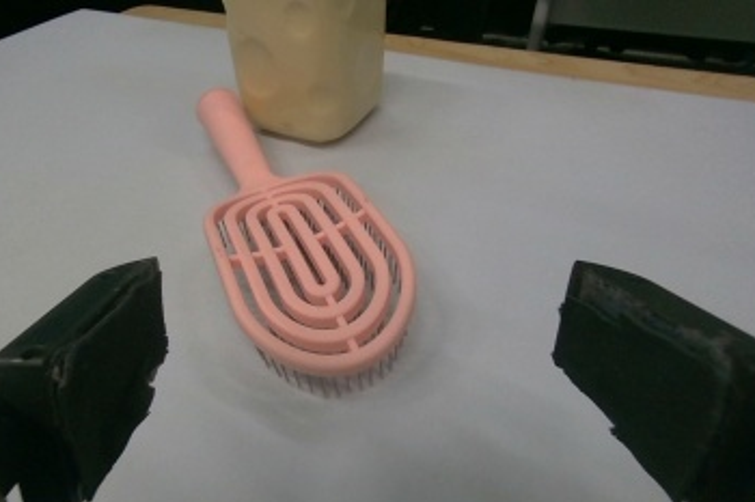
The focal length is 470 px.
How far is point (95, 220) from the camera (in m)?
0.275
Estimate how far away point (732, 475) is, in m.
0.062
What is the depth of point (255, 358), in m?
0.197
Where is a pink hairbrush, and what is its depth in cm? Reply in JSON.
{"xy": [311, 253], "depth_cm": 19.6}
